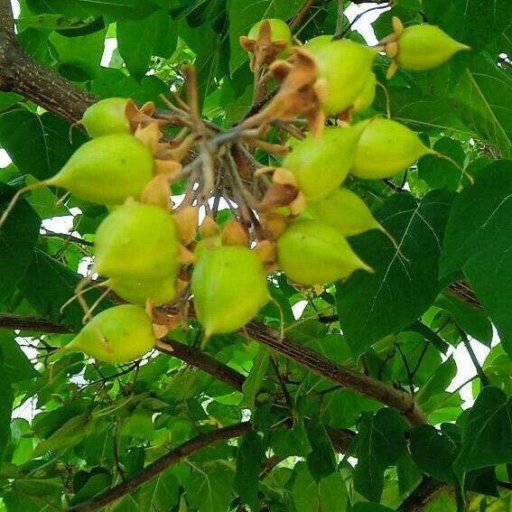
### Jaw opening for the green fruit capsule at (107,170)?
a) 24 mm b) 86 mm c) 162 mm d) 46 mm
a

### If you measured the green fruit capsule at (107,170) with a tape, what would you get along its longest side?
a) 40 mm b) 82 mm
a

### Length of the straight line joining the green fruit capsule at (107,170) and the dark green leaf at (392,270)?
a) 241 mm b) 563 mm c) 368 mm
a

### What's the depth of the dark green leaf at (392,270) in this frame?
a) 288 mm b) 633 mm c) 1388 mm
b

